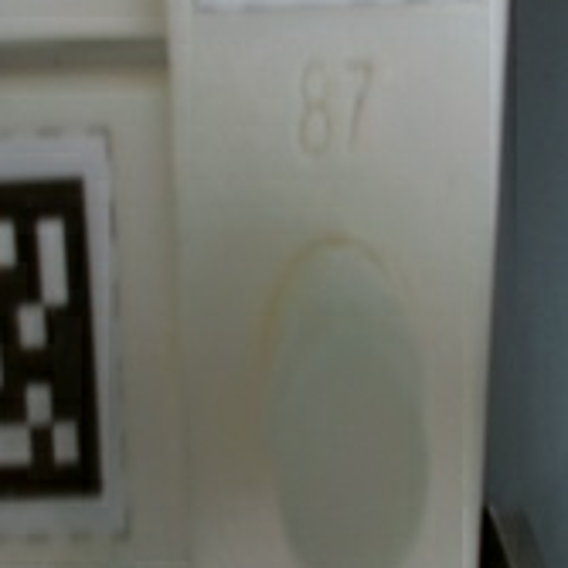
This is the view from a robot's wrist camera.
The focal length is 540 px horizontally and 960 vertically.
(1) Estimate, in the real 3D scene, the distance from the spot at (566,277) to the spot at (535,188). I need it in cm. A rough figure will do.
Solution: 2 centimetres
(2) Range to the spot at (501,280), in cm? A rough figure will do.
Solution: 16 centimetres
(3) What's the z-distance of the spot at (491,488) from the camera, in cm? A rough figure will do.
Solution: 17 centimetres
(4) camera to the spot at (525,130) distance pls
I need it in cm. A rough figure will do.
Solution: 16 centimetres
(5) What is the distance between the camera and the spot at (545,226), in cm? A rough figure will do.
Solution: 16 centimetres
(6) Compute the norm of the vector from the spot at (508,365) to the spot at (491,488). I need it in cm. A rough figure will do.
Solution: 2 centimetres
